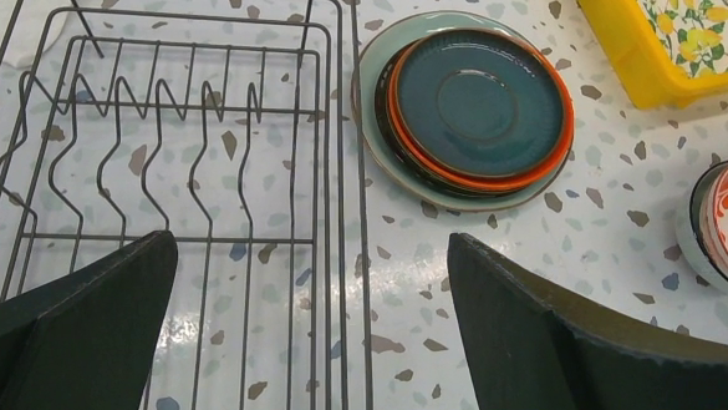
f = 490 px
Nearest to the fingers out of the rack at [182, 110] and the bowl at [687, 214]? The rack
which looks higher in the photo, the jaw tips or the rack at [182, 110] The rack at [182, 110]
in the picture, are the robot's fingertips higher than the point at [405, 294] Yes
